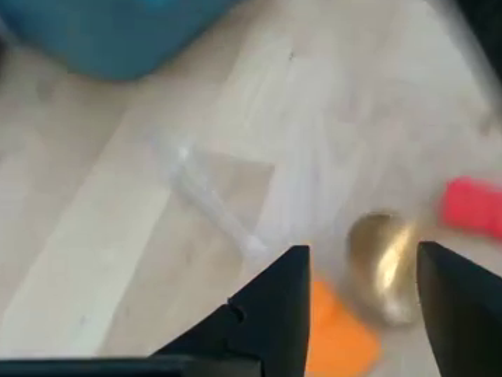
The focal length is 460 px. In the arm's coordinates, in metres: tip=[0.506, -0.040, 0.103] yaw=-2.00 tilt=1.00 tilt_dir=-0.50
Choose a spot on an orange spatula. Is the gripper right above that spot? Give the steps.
Orange spatula: pixel (335, 335)
Spot straight below the gripper: (318, 373)
Error right in the image ≈ 0.008 m
Error up in the image ≈ 0.016 m
Image right, in the arm's axes = (cos(yaw), sin(yaw)) = (cos(-2.00), sin(-2.00)) = (-0.416, -0.909)
Image up, in the arm's axes = (-sin(yaw), cos(yaw)) = (0.909, -0.416)
Move = error right × image right + error up × image up = 0.008 × (-0.416, -0.909) + 0.016 × (0.909, -0.416) = (0.011, -0.014) m
New position = tip + move = (0.506, -0.040) + (0.011, -0.014) = (0.517, -0.054) m
Distance to move = √(0.011² + (-0.014)²) = 0.018 m
Lined up (within 0.02 m)? 0.018 < 0.02, so yes
